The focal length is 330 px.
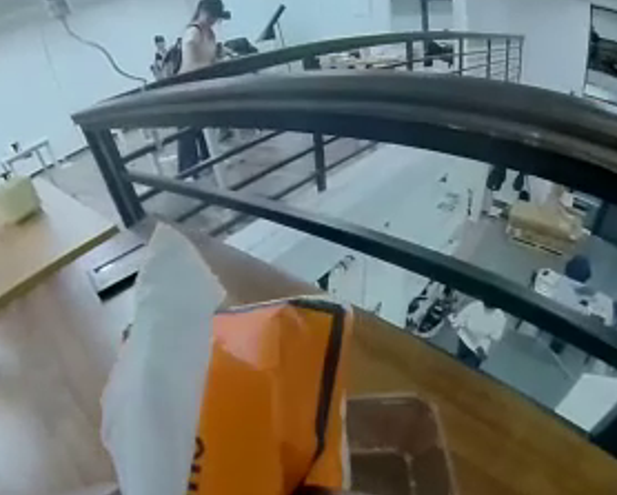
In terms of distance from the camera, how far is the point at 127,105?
2.528 ft

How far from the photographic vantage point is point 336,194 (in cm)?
238.6

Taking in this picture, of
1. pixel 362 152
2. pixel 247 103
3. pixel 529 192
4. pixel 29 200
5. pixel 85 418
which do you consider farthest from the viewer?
pixel 529 192

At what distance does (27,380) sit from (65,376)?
8.3 cm

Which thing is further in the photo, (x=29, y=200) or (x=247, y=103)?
(x=29, y=200)

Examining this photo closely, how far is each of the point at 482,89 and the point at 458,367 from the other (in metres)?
0.305

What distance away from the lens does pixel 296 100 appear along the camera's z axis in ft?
1.536

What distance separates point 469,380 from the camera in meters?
0.373

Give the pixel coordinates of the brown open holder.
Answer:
(398, 447)

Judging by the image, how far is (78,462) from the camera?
0.935ft

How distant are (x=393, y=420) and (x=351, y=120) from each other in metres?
0.348

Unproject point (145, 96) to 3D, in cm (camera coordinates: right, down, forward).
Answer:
(-35.8, -36.8, 71.5)

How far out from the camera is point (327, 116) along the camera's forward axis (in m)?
0.452

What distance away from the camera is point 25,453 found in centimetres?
28.5

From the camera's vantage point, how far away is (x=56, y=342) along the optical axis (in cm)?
46.4

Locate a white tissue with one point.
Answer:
(156,365)

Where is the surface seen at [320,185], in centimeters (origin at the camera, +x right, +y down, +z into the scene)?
(8.5, -41.9, 232.8)

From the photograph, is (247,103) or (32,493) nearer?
(32,493)

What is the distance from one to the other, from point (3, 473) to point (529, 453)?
0.647 m
